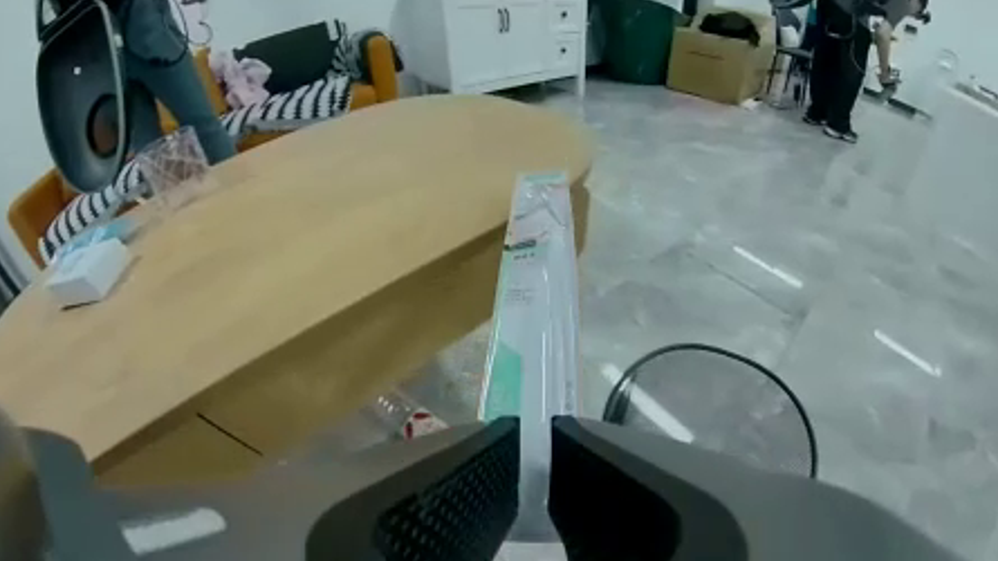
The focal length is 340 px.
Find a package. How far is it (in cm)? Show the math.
Position in the image: (532, 286)
Opposite edges: (489, 349), (576, 362)
Size in the image = √((576 − 489)² + (362 − 349)²) = 88 px
Real size ≈ 3.5 cm
Depth = focal length × real size / size in the image = 340 × 3.5 / 88 = 13.5 cm
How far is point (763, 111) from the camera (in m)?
2.014
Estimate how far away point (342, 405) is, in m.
0.251
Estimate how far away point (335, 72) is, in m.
1.441
